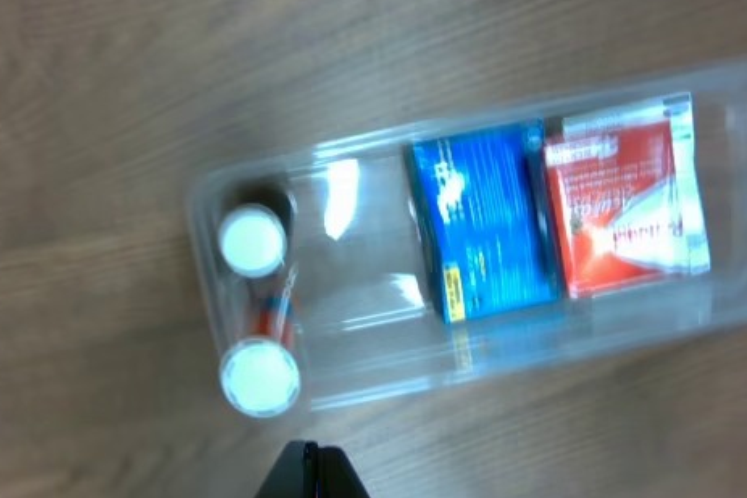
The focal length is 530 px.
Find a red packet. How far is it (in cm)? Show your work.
Pixel: (610, 166)
Opposite edges: (605, 131), (631, 283)
Span in pixels = sqrt((631 - 605)^2 + (283 - 131)^2) = 154 px
True span ≈ 8.5 cm
Depth = focal length * true span / span in pixels = 530 * 8.5 / 154 = 29.3 cm
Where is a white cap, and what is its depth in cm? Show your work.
Pixel: (258, 373)
Opposite edges: (259, 337), (259, 416)
Span in pixels = 416 - 337 = 79 px
True span ≈ 3.2 cm
Depth = focal length * true span / span in pixels = 530 * 3.2 / 79 = 21.5 cm
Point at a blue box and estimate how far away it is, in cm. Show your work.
Pixel: (478, 168)
Opposite edges: (472, 133), (506, 310)
Span in pixels = sqrt((506 - 472)^2 + (310 - 133)^2) = 180 px
True span ≈ 11.2 cm
Depth = focal length * true span / span in pixels = 530 * 11.2 / 180 = 33.0 cm
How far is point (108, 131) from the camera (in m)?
0.340
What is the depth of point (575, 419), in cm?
39.2
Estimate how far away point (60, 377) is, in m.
0.368
